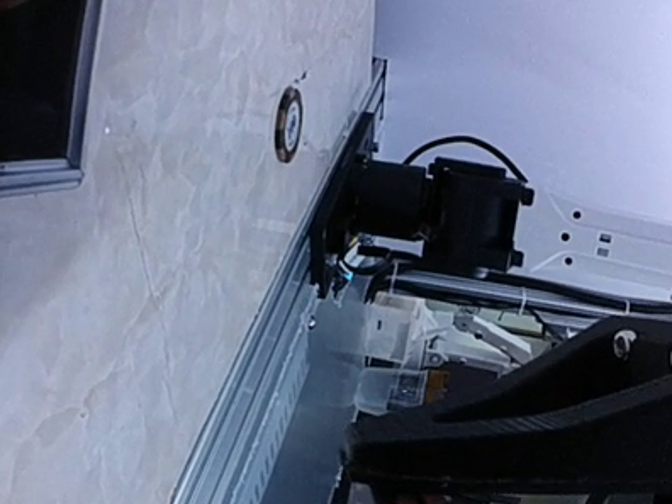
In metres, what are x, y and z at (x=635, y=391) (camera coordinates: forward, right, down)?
(0.084, 0.047, 0.021)

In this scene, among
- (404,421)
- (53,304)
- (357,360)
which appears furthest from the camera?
(357,360)

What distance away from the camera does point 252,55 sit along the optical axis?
0.24 m

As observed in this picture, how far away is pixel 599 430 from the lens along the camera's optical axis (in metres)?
0.08

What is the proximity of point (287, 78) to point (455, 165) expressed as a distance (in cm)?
19.1

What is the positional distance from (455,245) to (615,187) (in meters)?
0.28

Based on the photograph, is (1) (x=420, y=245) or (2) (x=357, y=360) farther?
(2) (x=357, y=360)

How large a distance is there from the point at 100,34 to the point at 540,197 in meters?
0.37

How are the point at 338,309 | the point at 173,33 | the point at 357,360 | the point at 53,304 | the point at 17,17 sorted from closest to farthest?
the point at 17,17
the point at 53,304
the point at 173,33
the point at 338,309
the point at 357,360

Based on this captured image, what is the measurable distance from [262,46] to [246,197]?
0.07 metres

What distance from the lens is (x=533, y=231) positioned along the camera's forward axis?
0.44 metres

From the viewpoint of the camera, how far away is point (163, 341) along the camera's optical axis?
20.2 cm

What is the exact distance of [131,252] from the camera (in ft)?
0.56

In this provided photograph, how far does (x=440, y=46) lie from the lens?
600mm

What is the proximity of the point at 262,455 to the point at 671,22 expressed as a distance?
1.818 ft

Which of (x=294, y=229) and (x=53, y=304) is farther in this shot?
(x=294, y=229)

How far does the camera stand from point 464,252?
45.6cm

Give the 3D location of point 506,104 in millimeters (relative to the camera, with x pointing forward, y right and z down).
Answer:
(610, 181, -158)

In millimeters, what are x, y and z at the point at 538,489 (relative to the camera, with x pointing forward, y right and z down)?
(82, 31, 35)

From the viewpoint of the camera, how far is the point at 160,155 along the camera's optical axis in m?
0.18

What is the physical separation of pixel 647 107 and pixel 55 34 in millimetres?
629

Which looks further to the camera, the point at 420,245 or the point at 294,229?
the point at 420,245

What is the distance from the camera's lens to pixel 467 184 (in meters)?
0.44
